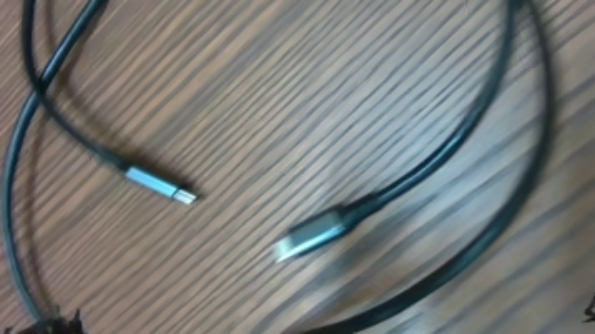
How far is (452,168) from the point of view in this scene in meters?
0.178

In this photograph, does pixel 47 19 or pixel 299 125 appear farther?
pixel 47 19

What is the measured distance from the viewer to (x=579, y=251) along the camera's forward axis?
163mm

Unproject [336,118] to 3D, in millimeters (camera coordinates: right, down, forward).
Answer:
(14, -17, 194)

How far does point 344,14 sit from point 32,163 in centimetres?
15.4

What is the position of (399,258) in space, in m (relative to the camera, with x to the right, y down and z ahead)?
(0.036, 0.032, 0.185)

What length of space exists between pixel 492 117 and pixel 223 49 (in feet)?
0.344

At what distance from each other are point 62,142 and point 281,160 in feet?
0.339

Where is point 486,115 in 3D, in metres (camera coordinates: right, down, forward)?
(0.063, -0.017, 0.173)

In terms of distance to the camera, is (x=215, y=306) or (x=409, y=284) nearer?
(x=409, y=284)

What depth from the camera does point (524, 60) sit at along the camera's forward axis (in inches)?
6.64

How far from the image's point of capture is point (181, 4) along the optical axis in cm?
21.9

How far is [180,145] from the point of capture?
0.719 ft

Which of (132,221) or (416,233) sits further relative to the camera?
(132,221)

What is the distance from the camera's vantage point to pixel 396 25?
0.607 ft

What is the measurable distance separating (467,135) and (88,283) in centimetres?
16.7

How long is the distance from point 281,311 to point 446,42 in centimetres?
11.4

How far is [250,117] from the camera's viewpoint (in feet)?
0.680

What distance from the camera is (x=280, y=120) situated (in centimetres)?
20.2

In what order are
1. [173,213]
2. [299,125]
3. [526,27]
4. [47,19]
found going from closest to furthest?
[526,27], [299,125], [173,213], [47,19]

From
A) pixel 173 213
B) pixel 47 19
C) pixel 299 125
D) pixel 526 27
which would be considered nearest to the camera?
pixel 526 27

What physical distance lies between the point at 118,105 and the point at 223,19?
0.191ft

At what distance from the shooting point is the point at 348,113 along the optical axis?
7.56 inches
